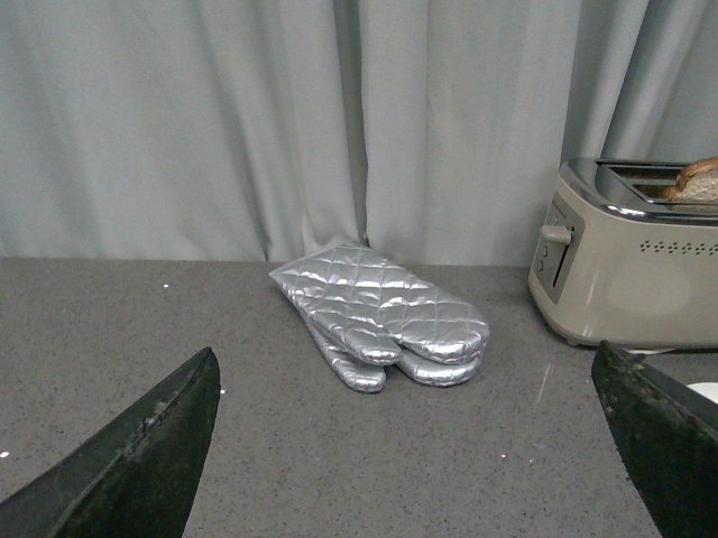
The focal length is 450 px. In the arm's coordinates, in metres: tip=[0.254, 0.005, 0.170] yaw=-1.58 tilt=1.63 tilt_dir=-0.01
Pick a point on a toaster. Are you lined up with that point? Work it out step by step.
Toaster: pixel (624, 271)
Where the gripper would land if lowered vertically: below the image
Error right in the image ≈ 0.268 m
Error up in the image ≈ 0.328 m
Image right, in the arm's axes = (cos(yaw), sin(yaw)) = (cos(-1.58), sin(-1.58)) = (-0.009, -1.000)
Image up, in the arm's axes = (-sin(yaw), cos(yaw)) = (1.000, -0.009)
Move = error right * image right + error up * image up = 0.268 * (-0.009, -1.000) + 0.328 * (1.000, -0.009) = (0.326, -0.271) m
Goal = tip + move = (0.254, 0.005) + (0.326, -0.271) = (0.580, -0.266) m
Distance to move = sqrt(0.326^2 + (-0.271)^2) = 0.424 m
Lined up (within 0.02 m)? 0.424 >= 0.02, so no
